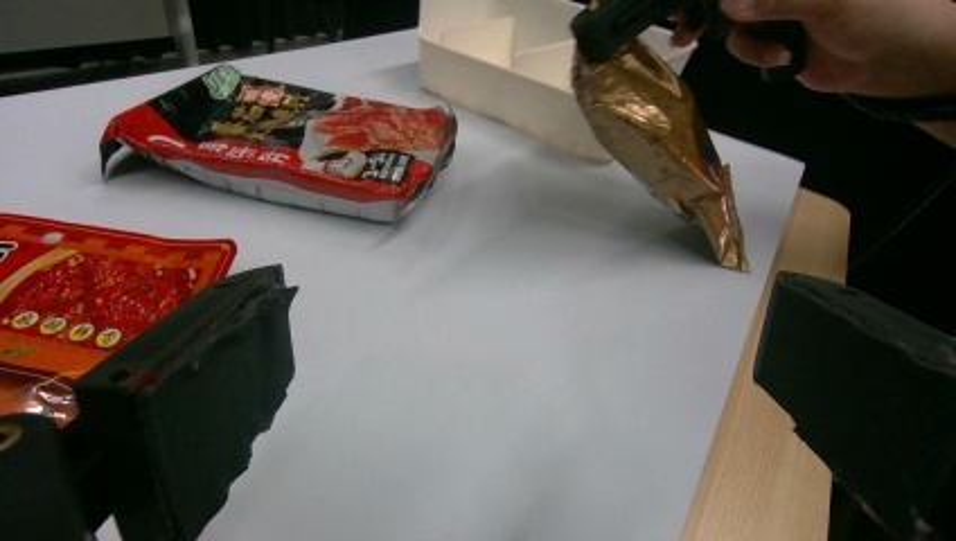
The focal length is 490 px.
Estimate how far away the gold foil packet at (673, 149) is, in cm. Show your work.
Real size ≈ 5.0 cm
Opposite edges: (642, 181), (703, 120)
Apparent size = √((703 − 642)² + (181 − 120)²) = 86 px
Depth = focal length × real size / apparent size = 490 × 5.0 / 86 = 28.5 cm
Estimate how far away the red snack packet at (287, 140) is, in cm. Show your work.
Real size ≈ 19.4 cm
Opposite edges: (121, 114), (446, 166)
Apparent size = √((446 − 121)² + (166 − 114)²) = 329 px
Depth = focal length × real size / apparent size = 490 × 19.4 / 329 = 28.9 cm
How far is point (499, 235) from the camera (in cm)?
31.3
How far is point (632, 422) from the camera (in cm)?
21.7
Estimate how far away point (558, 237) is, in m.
0.323
